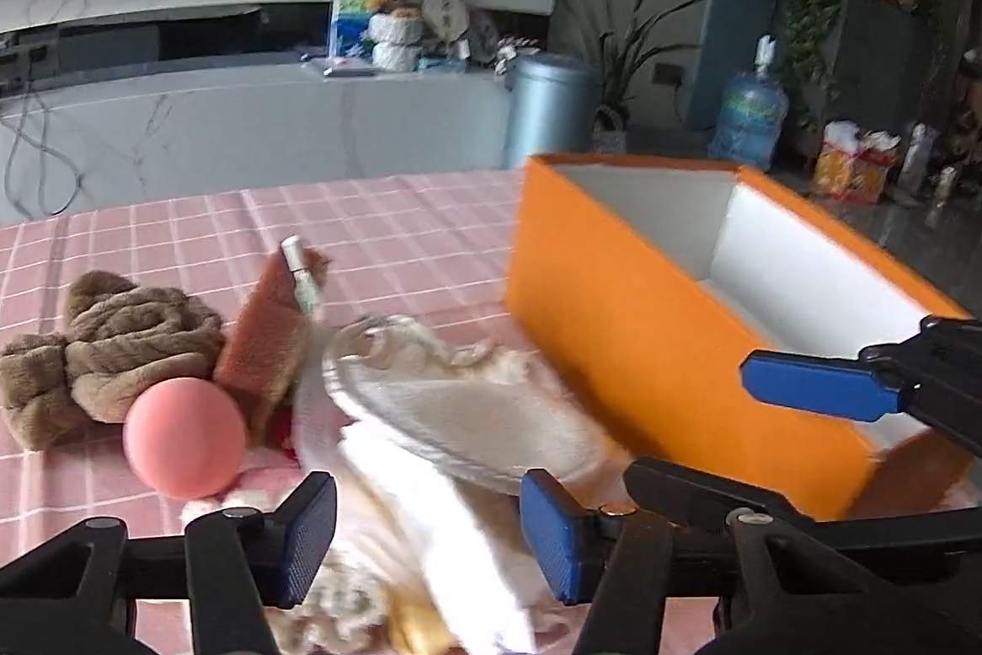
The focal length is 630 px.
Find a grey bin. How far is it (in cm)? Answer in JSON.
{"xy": [557, 89], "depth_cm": 151.5}
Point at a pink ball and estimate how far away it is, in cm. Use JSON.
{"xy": [183, 428], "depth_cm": 23.7}
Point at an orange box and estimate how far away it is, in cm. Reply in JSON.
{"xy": [651, 272], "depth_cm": 30.1}
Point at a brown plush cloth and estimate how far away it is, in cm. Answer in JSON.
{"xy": [43, 413], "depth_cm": 26.4}
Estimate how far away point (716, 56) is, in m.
2.18
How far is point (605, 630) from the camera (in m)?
0.06
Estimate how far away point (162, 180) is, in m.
1.44
